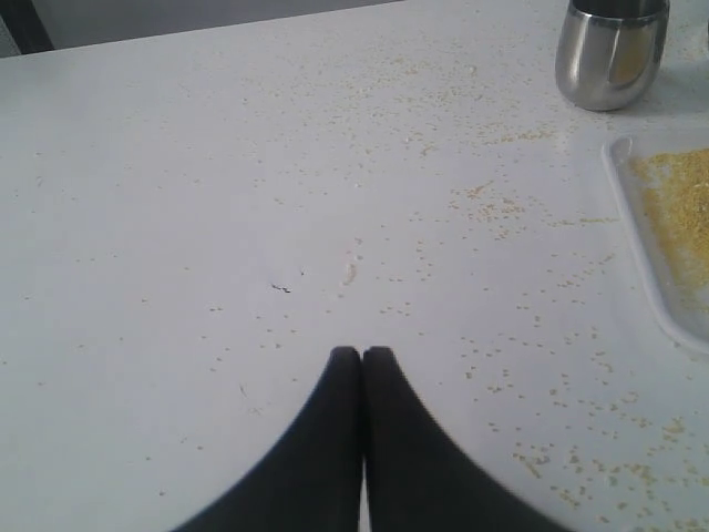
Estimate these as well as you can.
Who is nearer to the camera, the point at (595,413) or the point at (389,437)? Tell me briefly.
The point at (389,437), I think.

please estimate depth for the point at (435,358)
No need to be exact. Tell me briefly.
Around 29 cm.

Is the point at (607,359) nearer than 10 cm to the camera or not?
no

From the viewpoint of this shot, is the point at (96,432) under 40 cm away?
yes

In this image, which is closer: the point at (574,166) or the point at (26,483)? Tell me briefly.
The point at (26,483), I think.

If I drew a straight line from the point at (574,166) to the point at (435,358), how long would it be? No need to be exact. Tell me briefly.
Around 19 cm.

